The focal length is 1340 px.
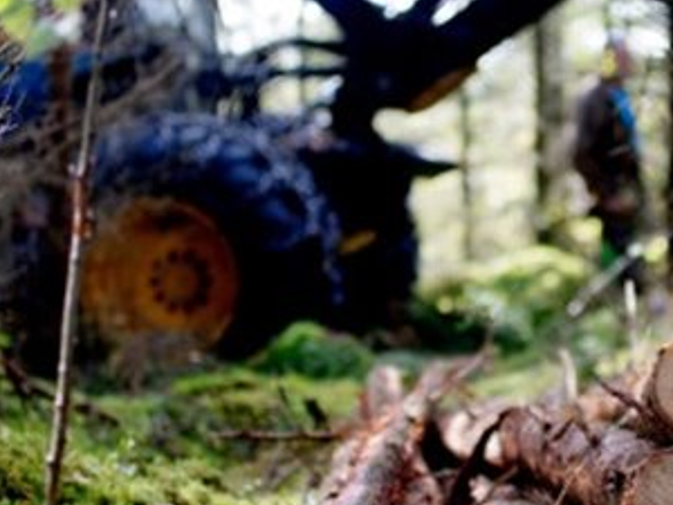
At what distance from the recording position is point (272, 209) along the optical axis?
422 inches

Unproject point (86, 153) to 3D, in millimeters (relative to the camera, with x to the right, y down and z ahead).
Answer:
(-586, -235, 3304)

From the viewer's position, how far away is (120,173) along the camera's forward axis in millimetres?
10395

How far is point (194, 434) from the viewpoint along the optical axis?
9.01m

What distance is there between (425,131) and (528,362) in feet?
65.1

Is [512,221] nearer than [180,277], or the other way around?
[180,277]

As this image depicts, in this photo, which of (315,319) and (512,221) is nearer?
(315,319)

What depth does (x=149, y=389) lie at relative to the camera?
1045 cm

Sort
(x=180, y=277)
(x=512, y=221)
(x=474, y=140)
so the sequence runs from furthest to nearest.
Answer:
(x=512, y=221) → (x=474, y=140) → (x=180, y=277)

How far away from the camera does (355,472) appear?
6677 mm

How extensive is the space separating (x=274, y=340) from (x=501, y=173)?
24.3 metres

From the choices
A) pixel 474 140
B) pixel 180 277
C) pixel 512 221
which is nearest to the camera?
pixel 180 277

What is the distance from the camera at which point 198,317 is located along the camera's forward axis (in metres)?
11.1

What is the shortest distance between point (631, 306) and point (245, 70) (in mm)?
5531

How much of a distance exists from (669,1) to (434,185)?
2247 centimetres

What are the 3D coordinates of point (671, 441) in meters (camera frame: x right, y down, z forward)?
(1.26, 0.71, 4.95)

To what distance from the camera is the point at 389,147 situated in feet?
41.9

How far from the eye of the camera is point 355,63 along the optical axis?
12.0 meters

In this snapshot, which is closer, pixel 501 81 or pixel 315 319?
pixel 315 319

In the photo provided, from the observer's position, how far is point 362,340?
1250cm

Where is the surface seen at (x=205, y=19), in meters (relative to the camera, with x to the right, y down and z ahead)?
(-1.23, -2.23, 13.14)

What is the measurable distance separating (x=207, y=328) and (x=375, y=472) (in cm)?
475

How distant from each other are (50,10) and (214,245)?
426cm
